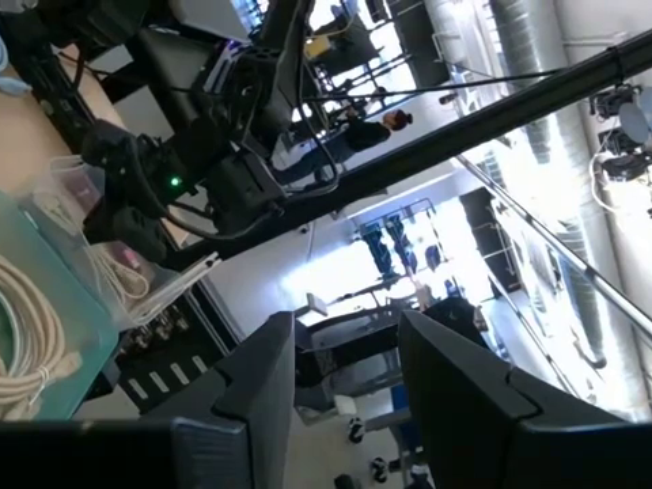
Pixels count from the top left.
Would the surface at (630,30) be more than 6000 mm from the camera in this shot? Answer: no
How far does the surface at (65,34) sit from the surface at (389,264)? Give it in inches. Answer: 189.7
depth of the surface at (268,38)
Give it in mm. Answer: 436
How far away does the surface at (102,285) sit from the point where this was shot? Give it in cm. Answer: 52.8
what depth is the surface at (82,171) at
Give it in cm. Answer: 53.1
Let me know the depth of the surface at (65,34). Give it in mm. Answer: 553
